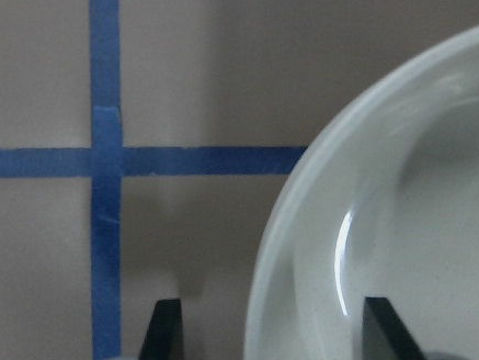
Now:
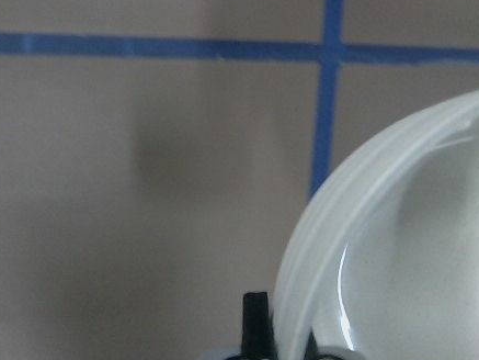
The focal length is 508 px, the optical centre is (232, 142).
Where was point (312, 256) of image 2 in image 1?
moved
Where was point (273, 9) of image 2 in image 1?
out of view
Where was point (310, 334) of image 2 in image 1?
on the gripper
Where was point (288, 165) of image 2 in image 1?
out of view
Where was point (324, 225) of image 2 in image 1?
moved
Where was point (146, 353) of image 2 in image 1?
out of view
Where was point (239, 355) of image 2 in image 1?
on the gripper
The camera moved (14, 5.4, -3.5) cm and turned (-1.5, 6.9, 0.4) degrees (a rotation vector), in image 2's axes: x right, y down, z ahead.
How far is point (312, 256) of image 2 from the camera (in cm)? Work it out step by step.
In image 1: it moved, so can't triangulate
Depth ≈ 14.3 cm
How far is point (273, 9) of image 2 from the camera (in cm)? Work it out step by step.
In image 1: out of view, so can't triangulate
Depth ≈ 25.3 cm
